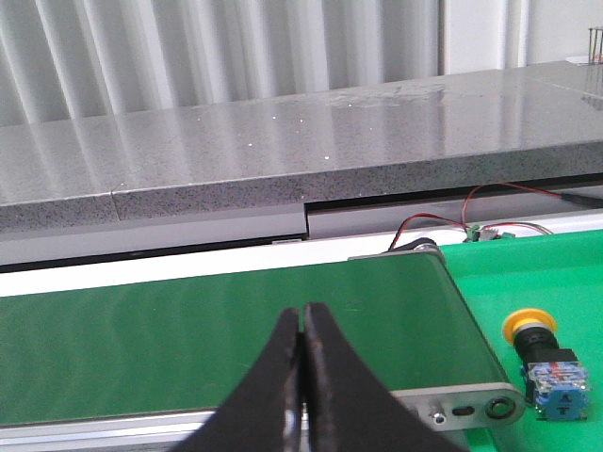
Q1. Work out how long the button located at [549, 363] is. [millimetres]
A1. 82 mm

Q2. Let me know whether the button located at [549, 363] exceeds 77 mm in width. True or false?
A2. False

